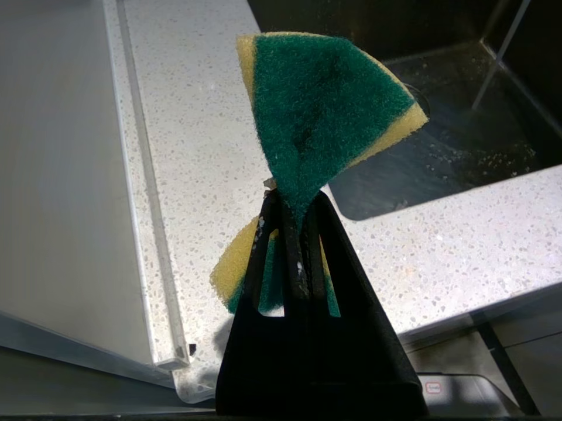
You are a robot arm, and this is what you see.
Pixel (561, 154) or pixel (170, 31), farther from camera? pixel (561, 154)
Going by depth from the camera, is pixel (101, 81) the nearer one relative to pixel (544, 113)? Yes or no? yes
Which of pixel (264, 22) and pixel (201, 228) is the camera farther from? pixel (264, 22)
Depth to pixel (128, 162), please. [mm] 316
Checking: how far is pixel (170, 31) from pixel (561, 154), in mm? 648
